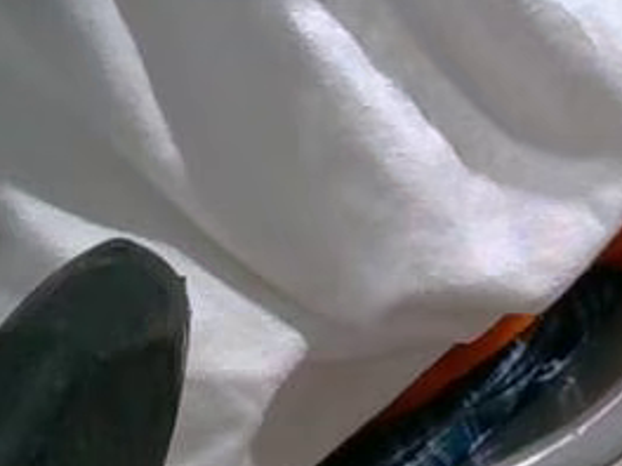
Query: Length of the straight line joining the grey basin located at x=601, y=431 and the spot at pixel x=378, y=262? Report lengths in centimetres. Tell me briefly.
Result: ~12.3 centimeters
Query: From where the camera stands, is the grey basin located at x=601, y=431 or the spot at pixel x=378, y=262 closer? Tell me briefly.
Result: The spot at pixel x=378, y=262, by the look of it.
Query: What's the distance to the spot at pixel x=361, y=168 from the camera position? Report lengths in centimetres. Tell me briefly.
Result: Looks like 15.7 centimeters.
